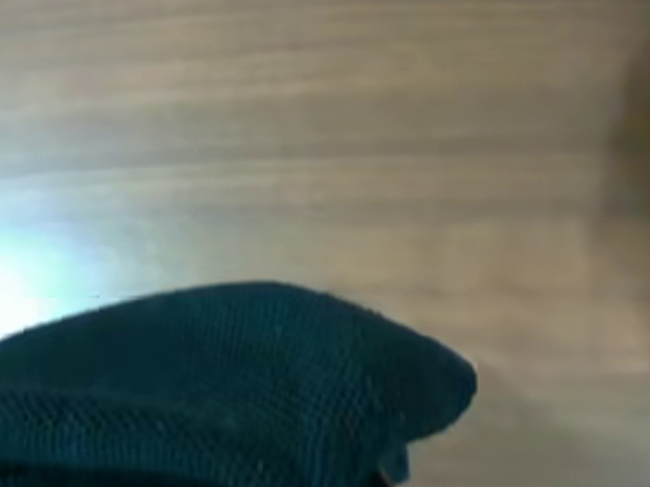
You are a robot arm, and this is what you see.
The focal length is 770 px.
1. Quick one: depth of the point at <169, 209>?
56.1 cm.
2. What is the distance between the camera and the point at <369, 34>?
57.9 cm.
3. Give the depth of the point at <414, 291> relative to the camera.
50.8 cm.
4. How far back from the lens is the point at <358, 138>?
55.2 cm.
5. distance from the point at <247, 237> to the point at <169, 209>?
6.5 cm.
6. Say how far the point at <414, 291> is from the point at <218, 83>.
22.5 cm.
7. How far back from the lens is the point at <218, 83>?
58.9 cm.
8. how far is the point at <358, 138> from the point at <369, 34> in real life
8.9 cm.
